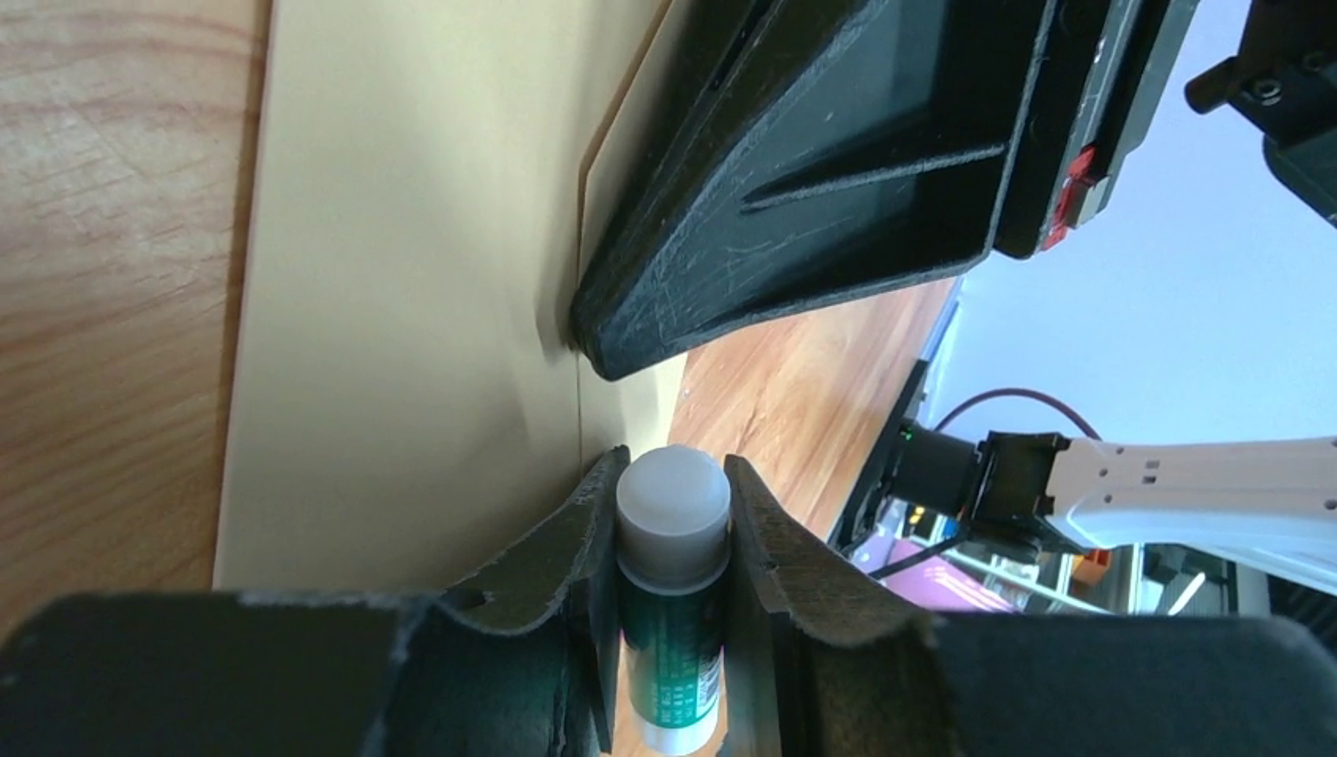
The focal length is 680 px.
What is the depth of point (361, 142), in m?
0.08
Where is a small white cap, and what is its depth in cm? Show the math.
Pixel: (675, 481)
Edge pixels: (673, 447), (673, 590)
Size in pixels = 590 - 447 = 143 px
Physical size: about 2.3 cm
Distance = focal length * physical size / size in pixels = 680 * 2.3 / 143 = 10.9 cm
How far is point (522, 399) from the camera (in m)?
0.12
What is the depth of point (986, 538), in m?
0.50
